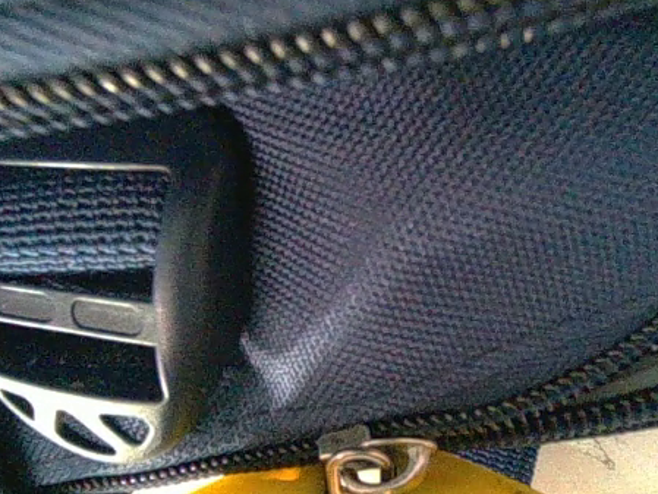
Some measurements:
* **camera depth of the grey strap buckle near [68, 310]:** 65 mm
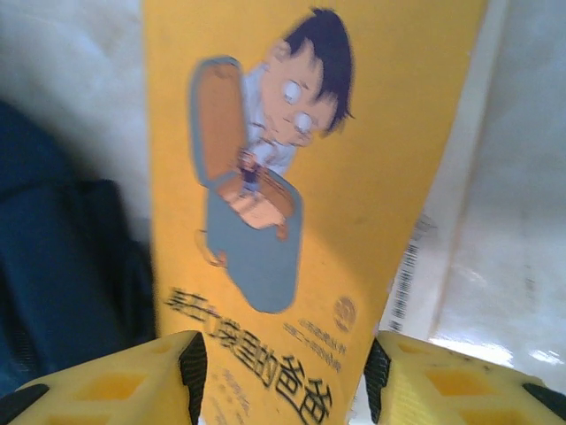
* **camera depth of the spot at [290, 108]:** 122 mm
